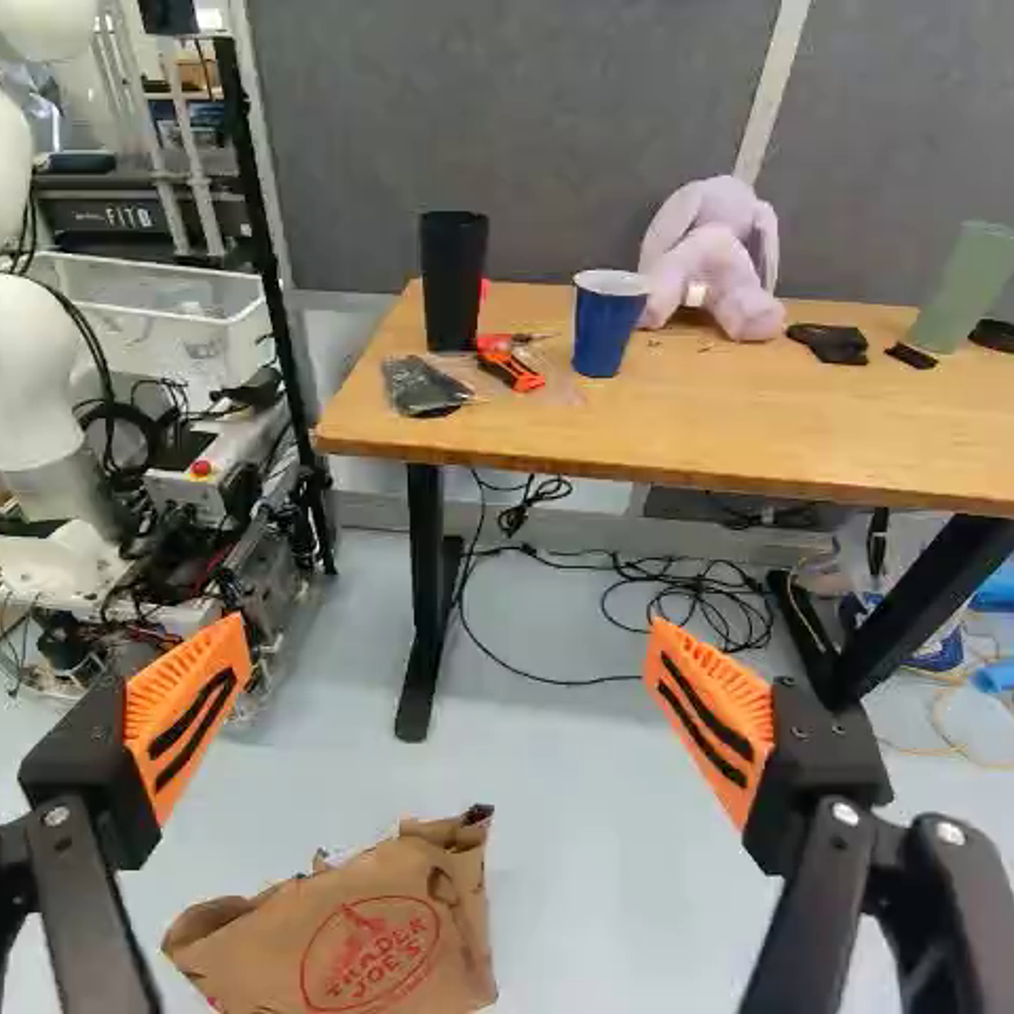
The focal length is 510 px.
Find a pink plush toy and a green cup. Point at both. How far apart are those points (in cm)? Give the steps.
Pink plush toy: pixel (712, 260), depth ≈ 72.2 cm
Green cup: pixel (970, 284), depth ≈ 67.5 cm
Gap across the image ≈ 34.5 cm
Depth gap = 72.2 − 67.5 = 4.7 cm
Total distance = √(gap across the image² + depth gap²) = √(34.5² + 4.7²) = 34.8 cm
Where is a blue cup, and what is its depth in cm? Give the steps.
Pixel: (607, 326)
Opposite edges: (607, 377), (610, 272)
Apparent span = √((610 − 607)² + (377 − 272)²) = 105 px
Real span ≈ 13.1 cm
Distance from the camera = focal length × real span / apparent span = 510 × 13.1 / 105 = 63.6 cm
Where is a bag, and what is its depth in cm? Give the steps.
Pixel: (372, 930)
Opposite edges: (175, 916), (485, 909)
Apparent span = √((485 − 175)² + (916 − 909)²) = 310 px
Real span ≈ 35.2 cm
Distance from the camera = focal length × real span / apparent span = 510 × 35.2 / 310 = 57.9 cm
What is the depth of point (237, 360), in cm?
84.8
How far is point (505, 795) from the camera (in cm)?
90.4
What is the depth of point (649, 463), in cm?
51.6
